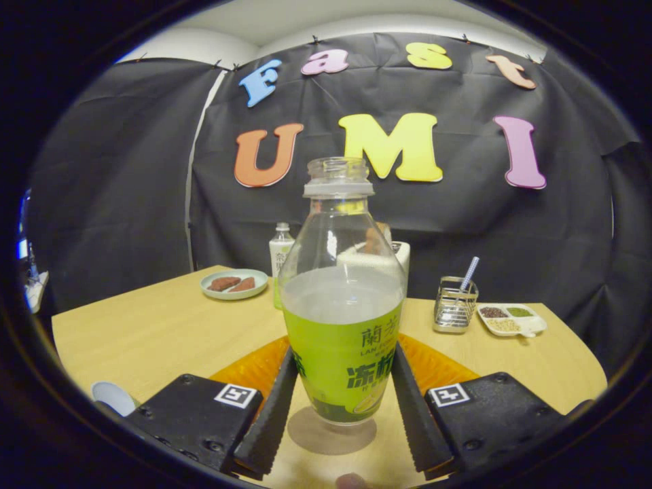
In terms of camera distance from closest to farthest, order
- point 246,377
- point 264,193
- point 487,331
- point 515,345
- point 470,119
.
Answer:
point 246,377 → point 515,345 → point 487,331 → point 470,119 → point 264,193

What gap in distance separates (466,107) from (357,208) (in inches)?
28.36

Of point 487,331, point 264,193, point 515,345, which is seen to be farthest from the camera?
point 264,193

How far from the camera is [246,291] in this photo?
52.0cm

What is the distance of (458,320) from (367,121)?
2.211 feet

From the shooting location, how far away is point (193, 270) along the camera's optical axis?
0.926 meters

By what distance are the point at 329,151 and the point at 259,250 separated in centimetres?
45.9

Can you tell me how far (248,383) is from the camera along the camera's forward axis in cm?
8.1

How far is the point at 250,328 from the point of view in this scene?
0.389 m

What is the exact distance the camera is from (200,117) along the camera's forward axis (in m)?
0.818

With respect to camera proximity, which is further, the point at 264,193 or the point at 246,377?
the point at 264,193

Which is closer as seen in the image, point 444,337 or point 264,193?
point 444,337

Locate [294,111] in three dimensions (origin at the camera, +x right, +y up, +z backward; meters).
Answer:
(-0.135, 0.580, -0.675)

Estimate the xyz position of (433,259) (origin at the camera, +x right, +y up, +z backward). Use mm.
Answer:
(292, -45, -545)

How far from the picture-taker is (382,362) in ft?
0.323

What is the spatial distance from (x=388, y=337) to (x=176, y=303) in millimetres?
555

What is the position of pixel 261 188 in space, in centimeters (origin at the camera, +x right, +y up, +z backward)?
(-23.5, 22.9, -73.8)

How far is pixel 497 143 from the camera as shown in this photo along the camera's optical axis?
1.352 feet

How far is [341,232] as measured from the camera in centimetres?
9.7

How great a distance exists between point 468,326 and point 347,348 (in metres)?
0.412

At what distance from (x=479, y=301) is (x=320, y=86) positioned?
1019 millimetres

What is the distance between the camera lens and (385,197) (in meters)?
0.582
